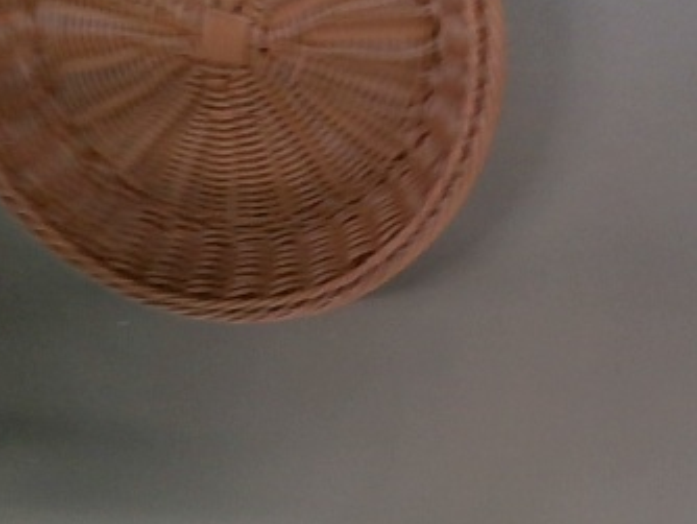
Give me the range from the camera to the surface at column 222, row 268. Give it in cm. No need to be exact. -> Approximately 48 centimeters
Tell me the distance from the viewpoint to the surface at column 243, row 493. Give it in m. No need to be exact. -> Approximately 0.58 meters
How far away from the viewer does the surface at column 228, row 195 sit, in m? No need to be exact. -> Approximately 0.49 meters
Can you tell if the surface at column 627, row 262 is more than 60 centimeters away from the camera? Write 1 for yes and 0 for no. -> 0
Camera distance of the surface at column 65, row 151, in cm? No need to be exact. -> Approximately 49 centimeters
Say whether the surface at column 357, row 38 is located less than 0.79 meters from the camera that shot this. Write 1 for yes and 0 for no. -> 1
